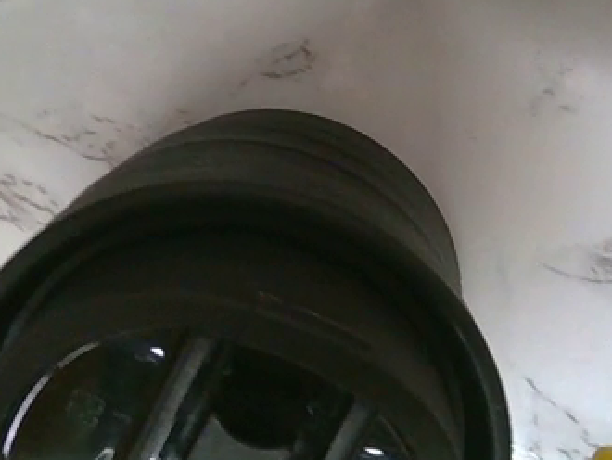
distance the top lid located at <88, 423> to point <373, 219> - 5.0 cm
point <334, 4> → point <34, 73> length - 7.7 cm
lens-to-top lid located at <88, 423> distance - 10.0 cm
